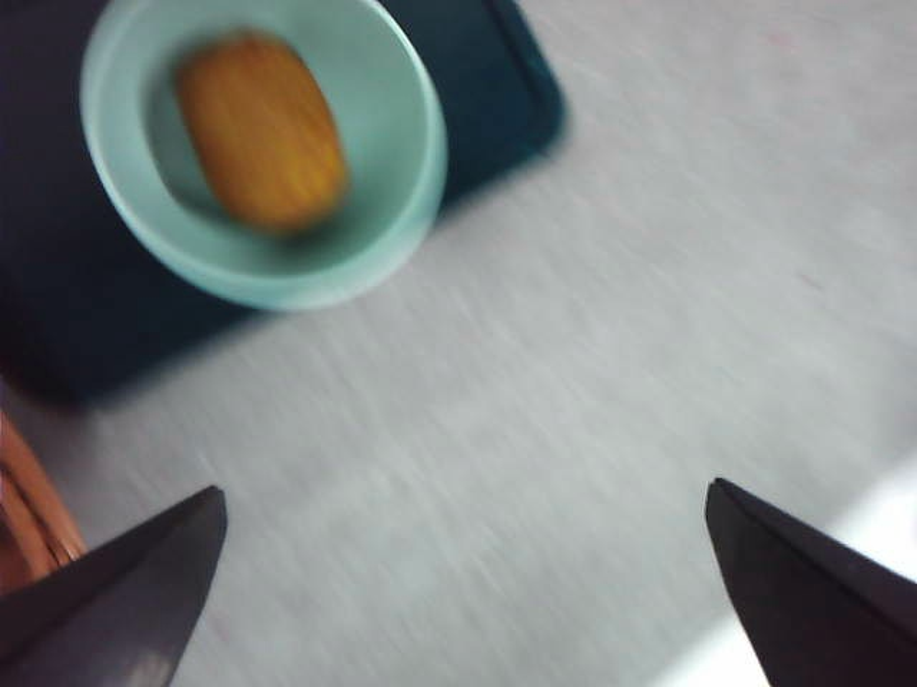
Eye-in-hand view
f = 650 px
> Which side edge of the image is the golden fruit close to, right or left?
left
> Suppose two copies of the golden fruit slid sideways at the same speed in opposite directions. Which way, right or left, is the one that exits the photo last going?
right
